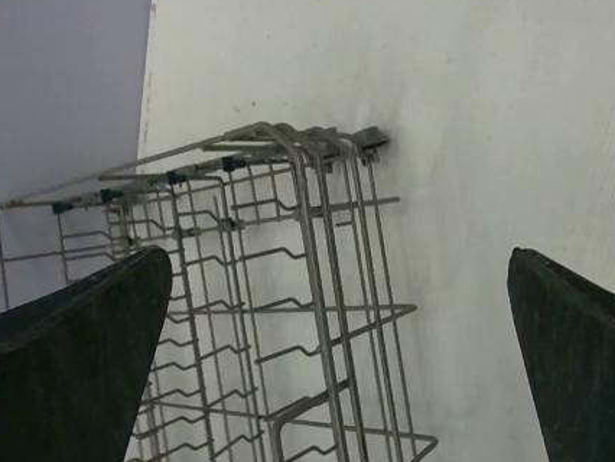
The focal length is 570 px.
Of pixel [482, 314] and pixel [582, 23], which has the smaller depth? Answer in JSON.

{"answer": "pixel [582, 23]"}

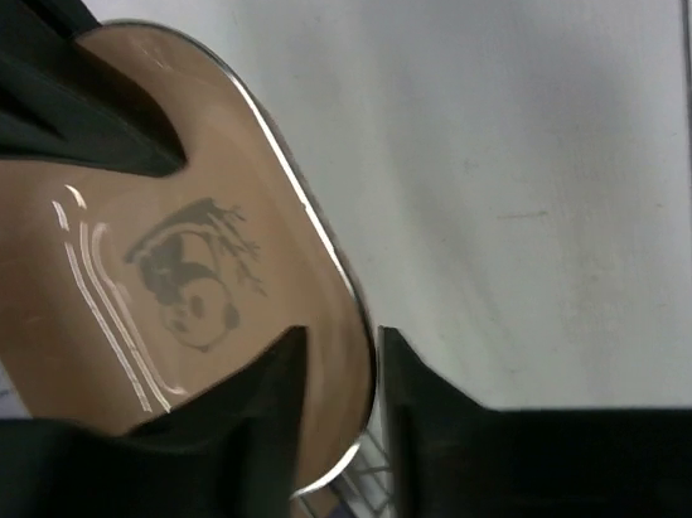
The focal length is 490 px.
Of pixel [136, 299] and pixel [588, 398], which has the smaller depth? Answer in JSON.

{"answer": "pixel [136, 299]"}

